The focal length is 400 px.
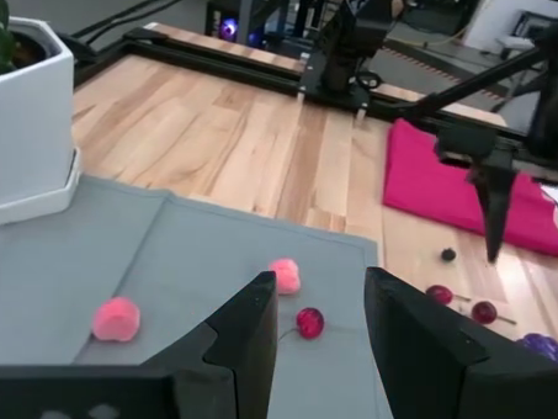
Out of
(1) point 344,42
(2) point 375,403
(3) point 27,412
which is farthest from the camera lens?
(1) point 344,42

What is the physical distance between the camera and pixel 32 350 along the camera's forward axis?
0.27 metres

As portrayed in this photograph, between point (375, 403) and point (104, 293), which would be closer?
point (375, 403)

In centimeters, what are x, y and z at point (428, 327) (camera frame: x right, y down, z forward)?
(2.6, 2.1, 7.0)

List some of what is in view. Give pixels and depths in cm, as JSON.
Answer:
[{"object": "dark red cherry", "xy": [309, 323], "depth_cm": 32.1}]

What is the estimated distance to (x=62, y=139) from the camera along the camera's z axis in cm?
34.6

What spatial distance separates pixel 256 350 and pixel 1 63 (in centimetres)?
34.0

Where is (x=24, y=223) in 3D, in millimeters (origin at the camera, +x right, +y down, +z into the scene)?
(-230, 13, 359)

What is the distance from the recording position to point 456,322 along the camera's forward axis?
0.237ft

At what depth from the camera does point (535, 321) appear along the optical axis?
0.40m

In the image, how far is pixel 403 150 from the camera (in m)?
0.60

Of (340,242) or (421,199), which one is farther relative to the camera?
(421,199)

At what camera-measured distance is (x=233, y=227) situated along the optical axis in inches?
16.26

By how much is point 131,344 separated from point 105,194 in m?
0.18

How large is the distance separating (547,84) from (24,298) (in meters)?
0.41

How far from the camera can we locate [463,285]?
0.42 metres

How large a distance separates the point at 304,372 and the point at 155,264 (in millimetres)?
159

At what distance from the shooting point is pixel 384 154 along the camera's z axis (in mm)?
604
